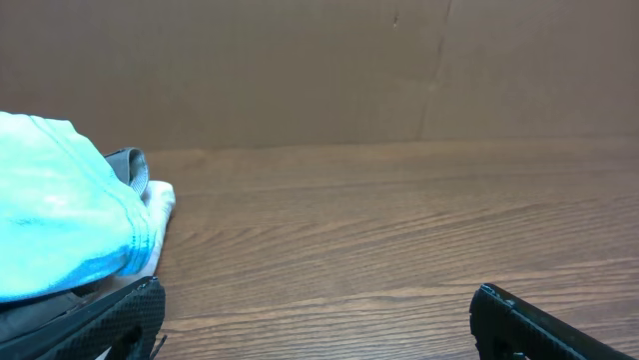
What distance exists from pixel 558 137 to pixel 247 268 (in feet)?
2.55

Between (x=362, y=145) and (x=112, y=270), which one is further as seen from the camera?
(x=362, y=145)

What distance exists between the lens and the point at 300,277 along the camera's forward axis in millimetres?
333

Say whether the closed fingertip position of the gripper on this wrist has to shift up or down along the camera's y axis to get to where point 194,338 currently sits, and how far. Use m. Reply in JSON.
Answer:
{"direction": "down", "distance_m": 0.097}

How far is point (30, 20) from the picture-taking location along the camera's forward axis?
0.44 metres

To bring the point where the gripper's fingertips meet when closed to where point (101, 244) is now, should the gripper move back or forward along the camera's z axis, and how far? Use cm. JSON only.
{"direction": "forward", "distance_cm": 11.2}

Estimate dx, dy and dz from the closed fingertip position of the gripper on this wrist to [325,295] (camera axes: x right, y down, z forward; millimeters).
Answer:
(6, 77, 220)

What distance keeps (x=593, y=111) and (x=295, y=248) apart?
788 millimetres

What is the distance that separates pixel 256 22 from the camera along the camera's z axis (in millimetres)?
501

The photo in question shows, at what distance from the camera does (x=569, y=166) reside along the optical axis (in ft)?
2.00

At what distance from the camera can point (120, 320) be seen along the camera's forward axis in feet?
0.24

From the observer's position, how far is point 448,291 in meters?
0.33

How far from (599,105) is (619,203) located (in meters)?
0.36

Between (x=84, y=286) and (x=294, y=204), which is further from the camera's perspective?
(x=294, y=204)

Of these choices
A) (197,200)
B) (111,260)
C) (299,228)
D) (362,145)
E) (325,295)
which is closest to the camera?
(111,260)

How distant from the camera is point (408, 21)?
1.813 ft

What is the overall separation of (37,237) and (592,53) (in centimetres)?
91.7

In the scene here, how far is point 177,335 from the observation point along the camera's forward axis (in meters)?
0.27

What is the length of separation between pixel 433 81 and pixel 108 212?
1.899ft

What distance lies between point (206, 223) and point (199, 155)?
0.20 meters

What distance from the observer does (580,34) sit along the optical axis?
636mm

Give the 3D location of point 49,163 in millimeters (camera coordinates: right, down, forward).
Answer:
(-187, -12, 221)

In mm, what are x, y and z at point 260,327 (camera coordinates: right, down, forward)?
(-53, 127, 280)

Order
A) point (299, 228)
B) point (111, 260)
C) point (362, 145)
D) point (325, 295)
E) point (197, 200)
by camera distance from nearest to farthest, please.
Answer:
point (111, 260), point (325, 295), point (299, 228), point (197, 200), point (362, 145)

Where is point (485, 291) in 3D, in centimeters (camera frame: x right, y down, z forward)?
(4.6, 3.1, 9.0)

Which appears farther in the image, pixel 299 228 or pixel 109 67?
pixel 109 67

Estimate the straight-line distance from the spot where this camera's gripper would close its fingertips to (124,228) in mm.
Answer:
182
